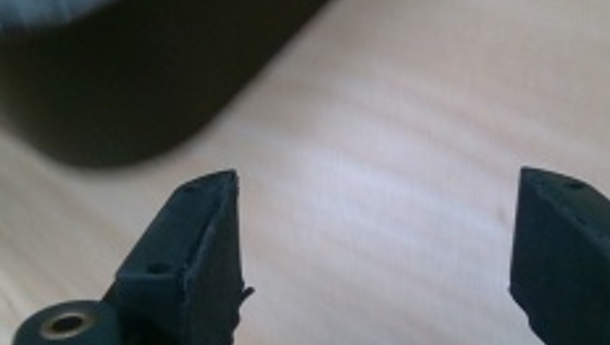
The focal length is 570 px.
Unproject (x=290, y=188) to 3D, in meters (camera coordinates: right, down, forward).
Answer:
(-0.004, 0.005, 0.180)

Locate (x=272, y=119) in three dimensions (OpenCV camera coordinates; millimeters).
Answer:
(-11, -18, 197)

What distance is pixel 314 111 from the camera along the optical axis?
19.6 centimetres

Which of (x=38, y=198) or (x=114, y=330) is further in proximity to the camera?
(x=38, y=198)

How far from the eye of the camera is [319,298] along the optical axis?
15.8 cm

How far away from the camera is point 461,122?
0.184m

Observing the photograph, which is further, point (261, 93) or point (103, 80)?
point (261, 93)

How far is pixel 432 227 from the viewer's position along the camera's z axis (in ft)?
0.540

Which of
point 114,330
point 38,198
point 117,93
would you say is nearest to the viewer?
point 114,330

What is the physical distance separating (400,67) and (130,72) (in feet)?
0.300

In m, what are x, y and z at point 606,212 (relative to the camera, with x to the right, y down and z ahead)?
(0.043, 0.006, 0.079)

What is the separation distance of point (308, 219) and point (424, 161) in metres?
0.041

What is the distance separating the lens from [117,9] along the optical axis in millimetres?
151

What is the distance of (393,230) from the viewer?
0.545 feet

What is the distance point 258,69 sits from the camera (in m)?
0.209

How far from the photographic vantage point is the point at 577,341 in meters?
0.077

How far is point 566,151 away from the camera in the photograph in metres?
0.171

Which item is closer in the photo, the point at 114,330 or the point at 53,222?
the point at 114,330

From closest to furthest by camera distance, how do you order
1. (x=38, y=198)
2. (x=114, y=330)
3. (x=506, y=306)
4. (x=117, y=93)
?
(x=114, y=330) → (x=506, y=306) → (x=117, y=93) → (x=38, y=198)

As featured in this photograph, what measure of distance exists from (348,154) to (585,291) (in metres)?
0.114

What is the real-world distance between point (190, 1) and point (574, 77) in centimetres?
12.6

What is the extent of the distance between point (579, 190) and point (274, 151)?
116 mm
